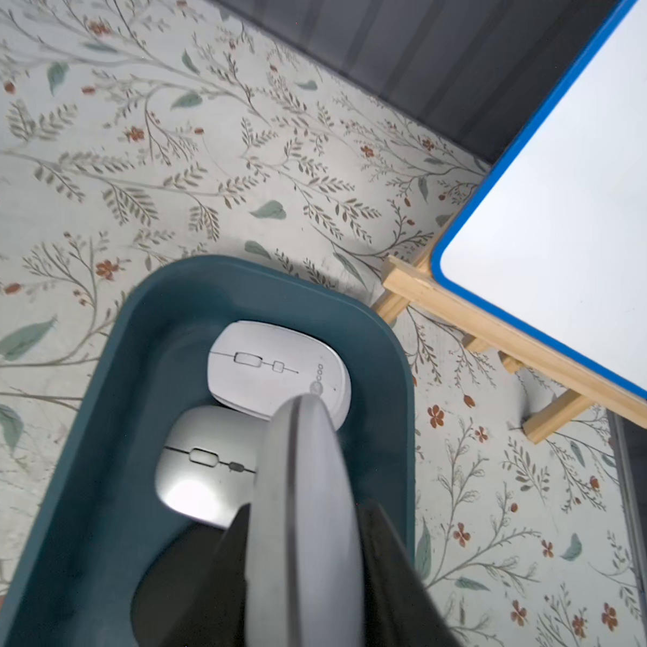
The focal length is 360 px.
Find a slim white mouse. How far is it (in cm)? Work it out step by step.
Pixel: (267, 362)
Opposite edges: (208, 356), (350, 392)
Size in pixels = sqrt((350 - 208)**2 + (392 - 356)**2) = 146 px
Actual size ~ 9.0 cm
Depth = focal length * actual size / size in pixels = 360 * 9.0 / 146 = 22.2 cm
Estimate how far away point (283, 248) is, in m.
0.294
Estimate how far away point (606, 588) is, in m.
0.295
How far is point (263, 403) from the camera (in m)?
0.214
